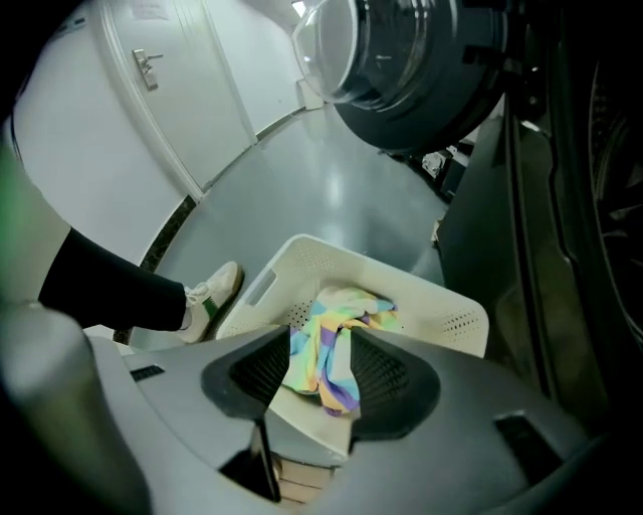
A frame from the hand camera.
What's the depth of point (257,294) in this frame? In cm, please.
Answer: ~23.7 centimeters
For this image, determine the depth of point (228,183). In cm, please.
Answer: ~87.2 centimeters
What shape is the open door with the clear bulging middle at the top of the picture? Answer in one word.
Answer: Round
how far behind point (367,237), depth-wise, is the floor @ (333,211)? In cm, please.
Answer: ~8.6 centimeters
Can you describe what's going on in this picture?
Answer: A gripper with black fingertips is positioned over a cream-colored plastic basket with a colorful cloth in it, on a smooth grey floor. A dark machine with an open round door stands on the right, and someone's leg in black with a white shoe shows on the left. A white door and white walls are in the background.
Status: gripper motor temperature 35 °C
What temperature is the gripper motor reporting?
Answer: The gripper motor is reporting 35 °C.
